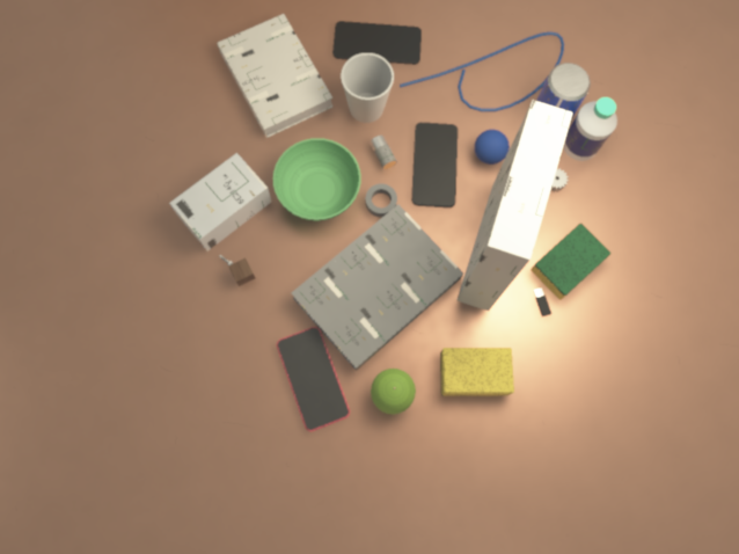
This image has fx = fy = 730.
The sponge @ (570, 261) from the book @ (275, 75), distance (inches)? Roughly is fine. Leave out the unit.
22
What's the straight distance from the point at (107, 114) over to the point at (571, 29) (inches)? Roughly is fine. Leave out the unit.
32
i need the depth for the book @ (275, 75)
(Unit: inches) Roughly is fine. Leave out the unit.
47
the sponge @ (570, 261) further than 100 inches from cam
no
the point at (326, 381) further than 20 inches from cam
yes
